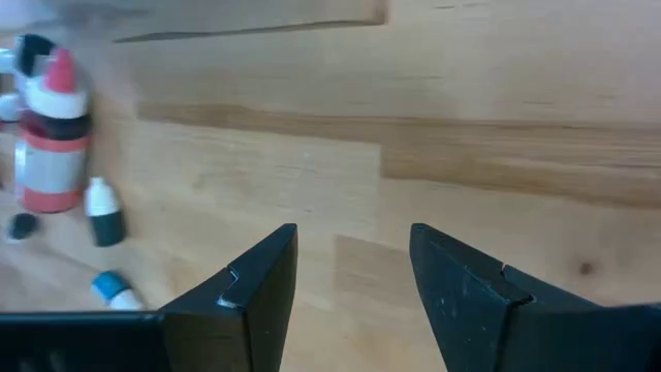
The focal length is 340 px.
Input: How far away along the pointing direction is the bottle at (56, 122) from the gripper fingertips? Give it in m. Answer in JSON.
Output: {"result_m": 0.11}
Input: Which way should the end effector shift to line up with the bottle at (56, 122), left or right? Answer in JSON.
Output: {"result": "left"}
